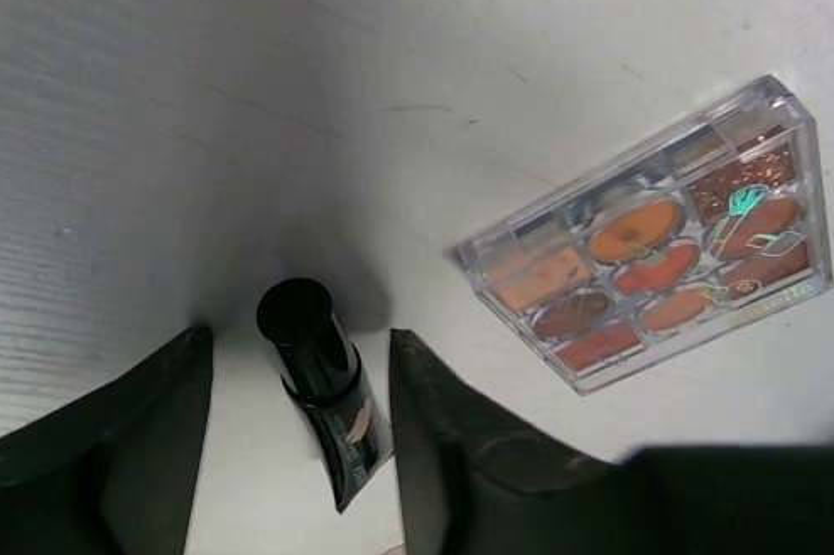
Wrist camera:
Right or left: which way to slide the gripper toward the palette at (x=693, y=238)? right
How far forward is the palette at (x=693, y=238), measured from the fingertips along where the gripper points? 1.4 centimeters
